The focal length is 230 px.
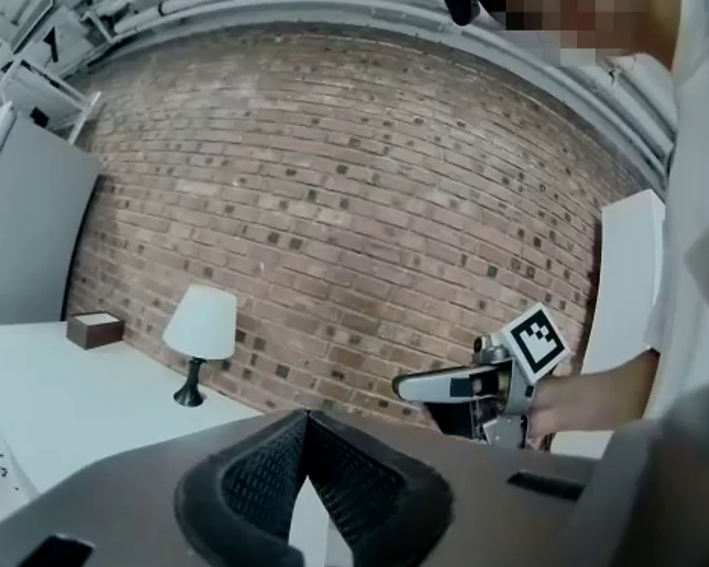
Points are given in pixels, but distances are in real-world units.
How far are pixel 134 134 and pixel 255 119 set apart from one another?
2.317 feet

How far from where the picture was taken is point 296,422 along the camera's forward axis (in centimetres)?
8.8

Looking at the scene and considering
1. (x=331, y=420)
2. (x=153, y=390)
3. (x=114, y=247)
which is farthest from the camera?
(x=114, y=247)

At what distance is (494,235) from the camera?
2.516 feet

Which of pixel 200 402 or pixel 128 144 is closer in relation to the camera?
pixel 200 402

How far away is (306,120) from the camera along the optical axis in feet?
2.48

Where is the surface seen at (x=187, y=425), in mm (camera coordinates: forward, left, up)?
(434, 429, -380)

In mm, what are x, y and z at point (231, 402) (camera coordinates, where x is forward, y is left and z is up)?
(639, 407, -409)

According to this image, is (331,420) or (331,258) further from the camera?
(331,258)

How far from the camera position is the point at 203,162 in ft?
2.36

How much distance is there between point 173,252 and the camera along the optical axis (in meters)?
0.68

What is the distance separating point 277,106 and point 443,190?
70.2cm

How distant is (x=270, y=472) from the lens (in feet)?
0.21

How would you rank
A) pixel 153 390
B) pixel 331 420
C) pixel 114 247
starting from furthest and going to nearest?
pixel 114 247 → pixel 153 390 → pixel 331 420

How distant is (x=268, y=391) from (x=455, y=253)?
0.77 m

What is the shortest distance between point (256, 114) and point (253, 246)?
56.3cm

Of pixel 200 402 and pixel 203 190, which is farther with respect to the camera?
pixel 203 190

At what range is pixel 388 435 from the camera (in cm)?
8.3

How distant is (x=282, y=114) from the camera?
2.475 feet

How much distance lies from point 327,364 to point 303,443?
24.96 inches

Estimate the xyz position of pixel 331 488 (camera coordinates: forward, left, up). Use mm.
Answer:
(79, 6, -90)

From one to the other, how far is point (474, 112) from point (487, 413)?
3.558 feet

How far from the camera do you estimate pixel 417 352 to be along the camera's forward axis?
2.354 feet
